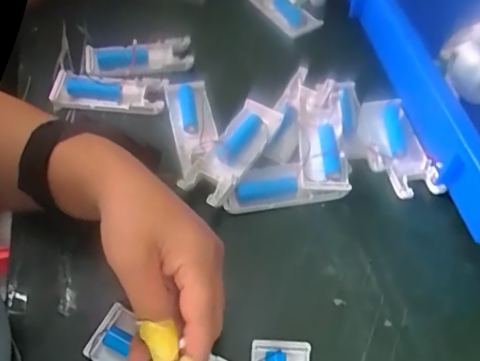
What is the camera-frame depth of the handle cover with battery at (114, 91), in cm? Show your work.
Edges: (50, 90), (164, 101)
Real size across the line of sight ≈ 11.0 cm
Size in pixels = √((164 − 50)² + (101 − 90)²) = 115 px
Focal length ≈ 470 px
Distance from the camera = focal length × real size / size in pixels = 470 × 11.0 / 115 = 45.0 cm
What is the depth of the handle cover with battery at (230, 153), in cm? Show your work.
Edges: (276, 110), (207, 203)
Real size across the line of sight ≈ 9.8 cm
Size in pixels = √((276 − 207)² + (203 − 110)²) = 116 px
Distance from the camera = focal length × real size / size in pixels = 470 × 9.8 / 116 = 39.7 cm
